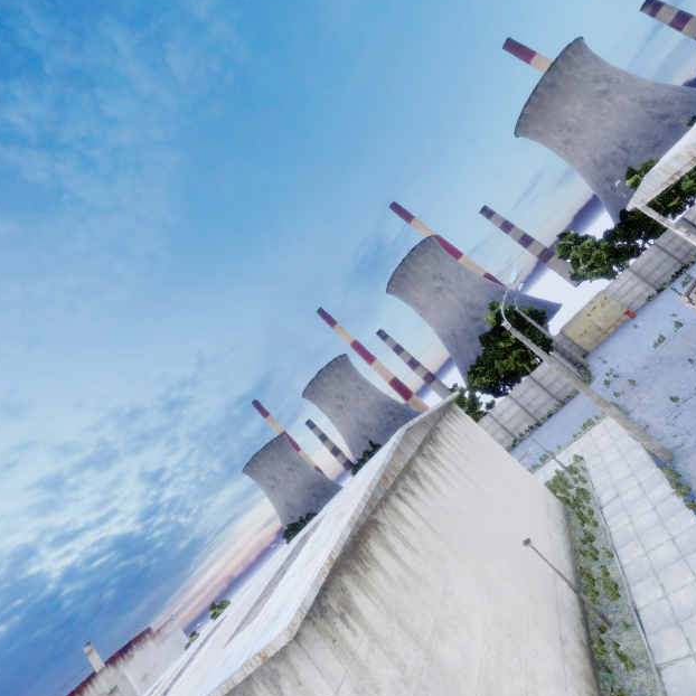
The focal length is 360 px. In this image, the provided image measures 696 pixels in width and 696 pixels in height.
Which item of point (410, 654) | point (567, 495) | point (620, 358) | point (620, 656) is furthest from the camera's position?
point (620, 358)

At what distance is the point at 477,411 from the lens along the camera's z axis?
38.5 metres

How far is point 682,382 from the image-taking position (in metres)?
19.4

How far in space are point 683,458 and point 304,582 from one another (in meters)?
16.5

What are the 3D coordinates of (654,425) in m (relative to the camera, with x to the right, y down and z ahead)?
(15.78, 4.02, 18.35)

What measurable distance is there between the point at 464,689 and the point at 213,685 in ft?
17.8

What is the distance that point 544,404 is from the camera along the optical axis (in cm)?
3409

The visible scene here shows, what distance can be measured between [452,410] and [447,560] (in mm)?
10303

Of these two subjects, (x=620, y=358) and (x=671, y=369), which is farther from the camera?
(x=620, y=358)

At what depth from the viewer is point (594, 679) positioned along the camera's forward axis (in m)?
10.5

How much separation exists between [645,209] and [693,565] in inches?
957

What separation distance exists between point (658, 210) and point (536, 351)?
1309 inches

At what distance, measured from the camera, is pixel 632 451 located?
1812 centimetres

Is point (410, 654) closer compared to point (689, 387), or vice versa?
point (410, 654)

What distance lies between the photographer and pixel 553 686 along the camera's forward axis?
938 cm

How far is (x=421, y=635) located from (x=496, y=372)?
34.0m

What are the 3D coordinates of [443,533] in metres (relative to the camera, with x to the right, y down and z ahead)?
(3.07, 5.93, 11.47)

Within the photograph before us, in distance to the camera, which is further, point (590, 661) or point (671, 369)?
point (671, 369)

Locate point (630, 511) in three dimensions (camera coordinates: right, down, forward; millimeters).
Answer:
(11801, 6846, 14900)

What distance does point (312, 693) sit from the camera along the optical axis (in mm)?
6607

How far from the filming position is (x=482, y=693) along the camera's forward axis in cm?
805

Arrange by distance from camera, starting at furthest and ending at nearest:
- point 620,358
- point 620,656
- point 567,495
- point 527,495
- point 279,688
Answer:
point 620,358
point 567,495
point 527,495
point 620,656
point 279,688

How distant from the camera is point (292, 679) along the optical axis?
6793 millimetres
